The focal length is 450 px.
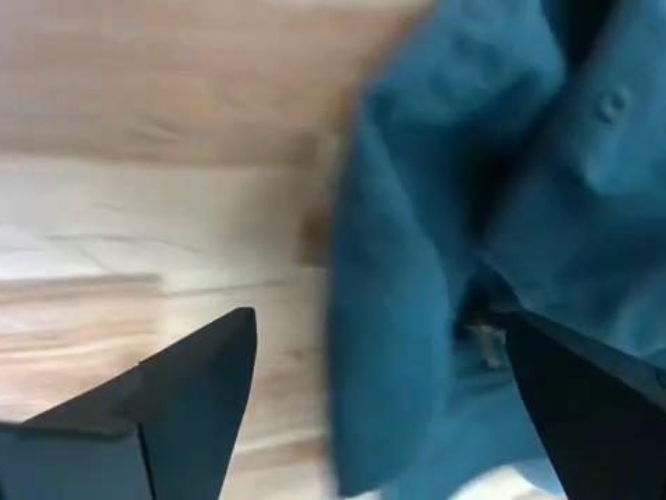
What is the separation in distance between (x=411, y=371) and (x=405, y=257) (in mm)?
44

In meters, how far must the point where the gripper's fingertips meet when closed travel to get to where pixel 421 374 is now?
0.05

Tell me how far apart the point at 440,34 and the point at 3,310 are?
0.13 metres

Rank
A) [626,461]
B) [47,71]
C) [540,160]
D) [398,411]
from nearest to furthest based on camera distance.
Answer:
[626,461]
[47,71]
[540,160]
[398,411]

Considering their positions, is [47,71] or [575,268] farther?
[575,268]

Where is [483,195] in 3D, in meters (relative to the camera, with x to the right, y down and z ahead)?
(0.046, -0.017, 0.135)

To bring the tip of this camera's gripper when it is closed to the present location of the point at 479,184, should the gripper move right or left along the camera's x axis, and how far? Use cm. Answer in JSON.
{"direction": "right", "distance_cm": 3.0}

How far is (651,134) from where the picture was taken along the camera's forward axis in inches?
4.57

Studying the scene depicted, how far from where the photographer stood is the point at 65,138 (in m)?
0.11

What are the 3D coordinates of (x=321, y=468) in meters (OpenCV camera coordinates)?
(-0.006, 0.113, 0.230)

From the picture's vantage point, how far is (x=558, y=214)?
12.7cm

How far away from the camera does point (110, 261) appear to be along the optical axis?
12.6 cm

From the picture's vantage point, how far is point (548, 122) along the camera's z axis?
0.397ft

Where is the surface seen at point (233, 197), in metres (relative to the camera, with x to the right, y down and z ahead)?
(-0.029, -0.015, 0.132)

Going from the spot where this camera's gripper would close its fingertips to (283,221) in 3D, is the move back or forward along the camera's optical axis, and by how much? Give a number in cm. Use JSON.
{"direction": "forward", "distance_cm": 3.4}

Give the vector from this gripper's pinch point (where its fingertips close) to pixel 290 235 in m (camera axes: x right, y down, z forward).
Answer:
(-0.028, -0.025, 0.038)

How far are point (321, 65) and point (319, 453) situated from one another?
18.0cm

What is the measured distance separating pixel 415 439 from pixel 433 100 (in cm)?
12.2

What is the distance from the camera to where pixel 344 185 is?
126mm

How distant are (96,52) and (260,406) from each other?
138mm

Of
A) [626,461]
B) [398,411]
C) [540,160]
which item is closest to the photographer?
[626,461]

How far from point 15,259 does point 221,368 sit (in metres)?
0.07

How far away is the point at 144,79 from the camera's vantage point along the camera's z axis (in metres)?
0.11

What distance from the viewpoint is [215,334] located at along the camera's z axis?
87 mm

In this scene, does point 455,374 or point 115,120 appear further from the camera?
point 455,374

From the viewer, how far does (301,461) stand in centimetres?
21.8
